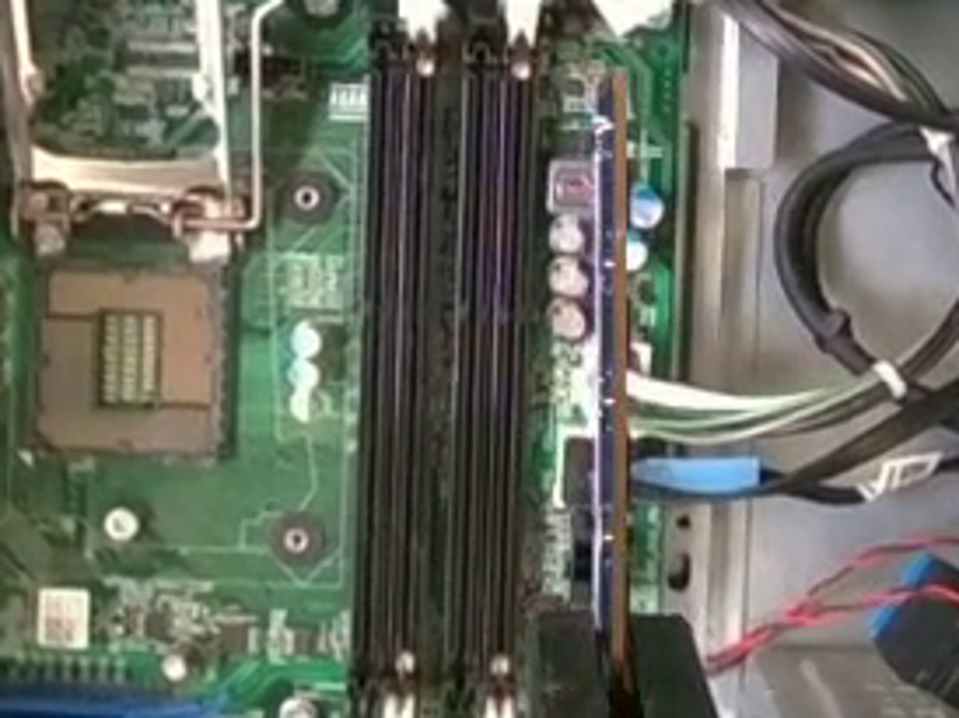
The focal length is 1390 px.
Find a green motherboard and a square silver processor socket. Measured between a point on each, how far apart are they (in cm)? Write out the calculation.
Green motherboard: pixel (204, 534), depth ~ 30.5 cm
Square silver processor socket: pixel (138, 359), depth ~ 30.2 cm
Gap across the image ~ 4.1 cm
Depth gap = 30.5 - 30.2 = 0.3 cm
Straight-line distance = sqrt(gap across the image**2 + depth gap**2) = sqrt(4.1**2 + 0.3**2) = 4.1 cm
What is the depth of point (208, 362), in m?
0.301
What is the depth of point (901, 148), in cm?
30.8
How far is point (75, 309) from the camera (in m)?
0.301
